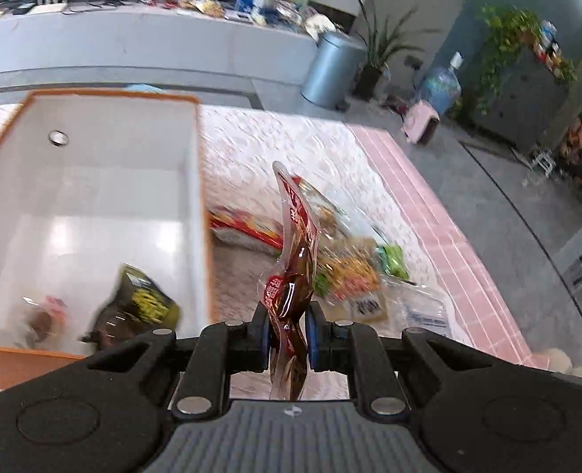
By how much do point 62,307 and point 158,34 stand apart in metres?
1.55

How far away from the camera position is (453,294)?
449 millimetres

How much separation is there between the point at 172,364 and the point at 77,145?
1.218 feet

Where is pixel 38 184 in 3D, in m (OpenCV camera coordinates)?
(-0.316, -0.064, 0.321)

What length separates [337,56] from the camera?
1486 millimetres

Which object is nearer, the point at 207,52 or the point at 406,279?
the point at 406,279

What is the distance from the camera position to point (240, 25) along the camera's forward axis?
1399 millimetres

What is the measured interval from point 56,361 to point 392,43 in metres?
2.22

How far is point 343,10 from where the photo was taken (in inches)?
66.35

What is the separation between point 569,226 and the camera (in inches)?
85.96

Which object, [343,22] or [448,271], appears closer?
[448,271]

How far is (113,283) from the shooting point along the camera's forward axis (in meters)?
0.29

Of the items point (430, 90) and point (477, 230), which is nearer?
point (477, 230)

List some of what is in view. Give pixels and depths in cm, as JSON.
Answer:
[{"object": "dark yellow-lettered packet", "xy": [140, 307], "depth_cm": 24.5}, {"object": "pink checked cloth", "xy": [446, 224], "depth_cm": 56.4}, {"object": "grey counter", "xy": [123, 37], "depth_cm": 124.2}, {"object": "metal bin", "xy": [331, 68], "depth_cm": 153.5}]

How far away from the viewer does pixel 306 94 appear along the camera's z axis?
169.0cm

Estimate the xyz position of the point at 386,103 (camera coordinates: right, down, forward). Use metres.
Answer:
(0.647, -0.902, 2.057)

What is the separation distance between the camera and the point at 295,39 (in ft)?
5.01

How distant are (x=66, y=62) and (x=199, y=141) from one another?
1.60 meters
